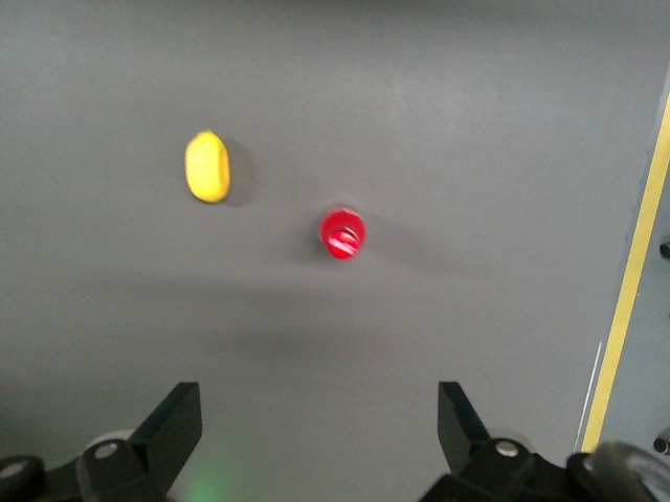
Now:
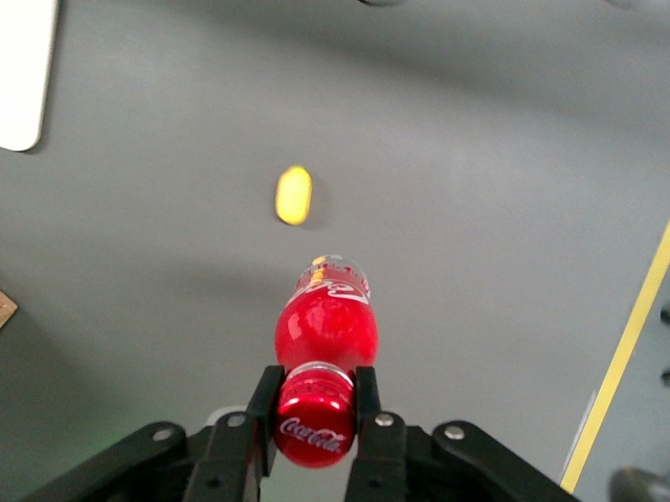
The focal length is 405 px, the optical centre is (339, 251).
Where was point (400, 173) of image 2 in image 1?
[330, 120]
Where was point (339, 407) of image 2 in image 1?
moved
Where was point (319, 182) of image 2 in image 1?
[236, 146]
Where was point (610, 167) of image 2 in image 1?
[577, 73]
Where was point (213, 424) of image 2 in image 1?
on the gripper
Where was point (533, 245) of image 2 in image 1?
[501, 181]
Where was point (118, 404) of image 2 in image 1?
[56, 445]
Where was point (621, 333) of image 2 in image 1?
[620, 267]
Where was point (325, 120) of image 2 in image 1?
[229, 71]
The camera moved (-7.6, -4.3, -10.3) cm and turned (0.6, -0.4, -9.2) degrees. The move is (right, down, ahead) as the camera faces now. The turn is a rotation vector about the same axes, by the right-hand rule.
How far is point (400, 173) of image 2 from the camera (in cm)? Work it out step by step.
In image 1: (330, 120)
Lens distortion: small
With the camera's turn undone = (330, 120) rotated by (-0.6, 0.4, 9.2) degrees = (353, 125)
Disparity in y = 125 - 173 = -48 px
Pixels from centre = 125 - 251 = -126 px
Depth = (focal length * move down - pixels from centre * move ahead) / disparity = (405 * (-4.3) - (-126) * (-10.3)) / (-48) = (-1741.5 - 1297.8) / (-48) = -3039.3 / (-48) = 63.3 cm
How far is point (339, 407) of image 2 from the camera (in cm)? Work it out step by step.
In image 1: it moved, so can't triangulate
Depth ≈ 11.6 cm
